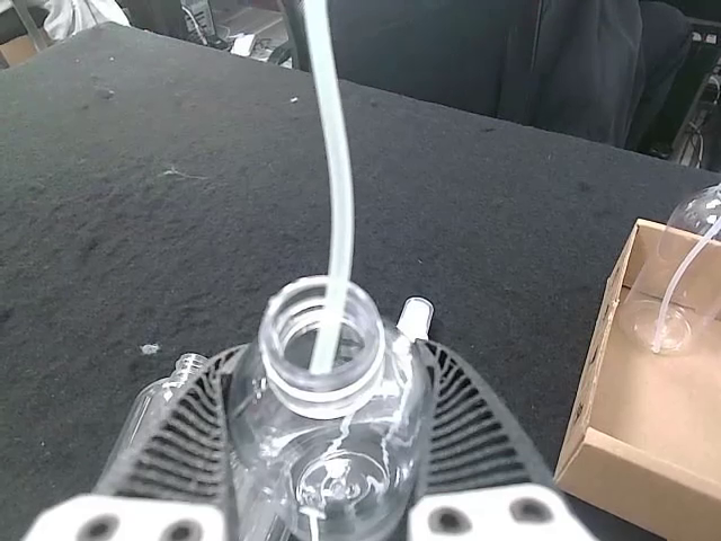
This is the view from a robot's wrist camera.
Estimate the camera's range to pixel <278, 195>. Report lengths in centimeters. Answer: 37.7 cm
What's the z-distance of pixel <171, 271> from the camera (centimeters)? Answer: 33.5 cm
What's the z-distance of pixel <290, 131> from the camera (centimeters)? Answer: 42.7 cm
